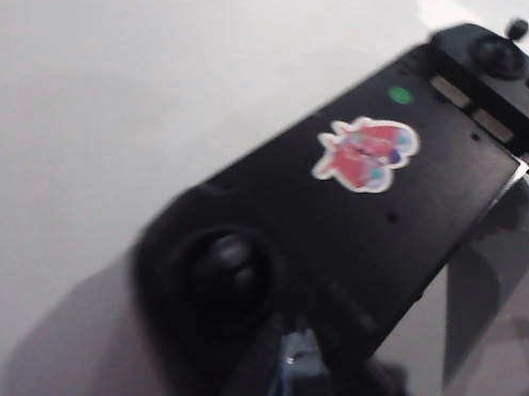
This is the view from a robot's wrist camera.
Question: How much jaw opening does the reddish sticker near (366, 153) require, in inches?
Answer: 1.5 in

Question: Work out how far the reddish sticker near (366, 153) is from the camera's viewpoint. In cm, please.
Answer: 20.1 cm

